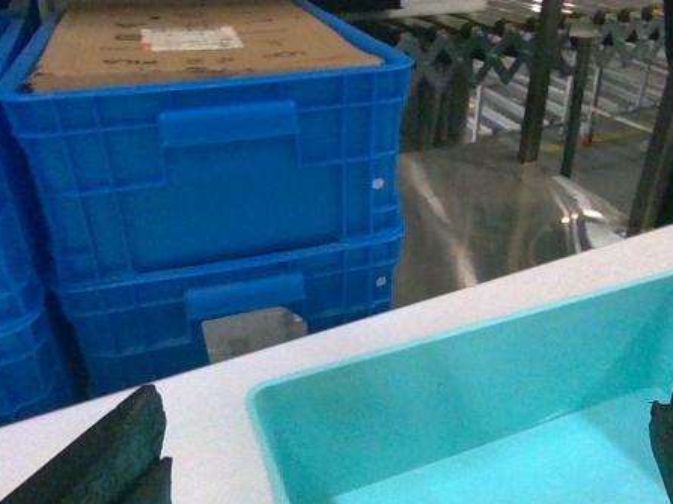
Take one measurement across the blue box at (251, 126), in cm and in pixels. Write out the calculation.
Actual span ≈ 29.7 cm
Edges: (28, 158), (402, 105)
Span in pixels = √((402 - 28)² + (158 - 105)²) = 378 px
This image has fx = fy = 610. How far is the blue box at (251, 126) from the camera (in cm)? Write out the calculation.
Distance from the camera = focal length · actual span / span in pixels = 610 · 29.7 / 378 = 47.9 cm
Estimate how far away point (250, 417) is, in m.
0.303
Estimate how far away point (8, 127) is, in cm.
45.0
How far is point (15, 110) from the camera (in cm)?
42.5
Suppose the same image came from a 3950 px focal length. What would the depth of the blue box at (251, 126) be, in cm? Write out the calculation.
Distance from the camera = focal length · actual span / span in pixels = 3950 · 29.7 / 378 = 310.4 cm
